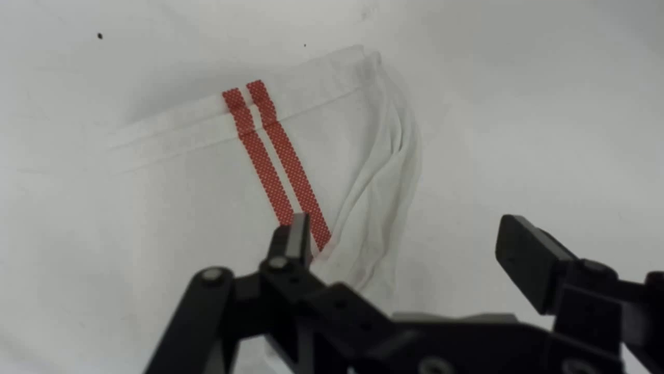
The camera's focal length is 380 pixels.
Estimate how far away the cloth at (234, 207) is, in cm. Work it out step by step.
True span ≈ 17.9 cm
Edges: (117, 231), (418, 170)
Span in the image = √((418 - 117)² + (231 - 170)²) = 307 px
Depth = focal length · true span / span in the image = 380 · 17.9 / 307 = 22.2 cm
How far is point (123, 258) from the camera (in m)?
0.21
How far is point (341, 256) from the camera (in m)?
0.23
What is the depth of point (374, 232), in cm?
23.4
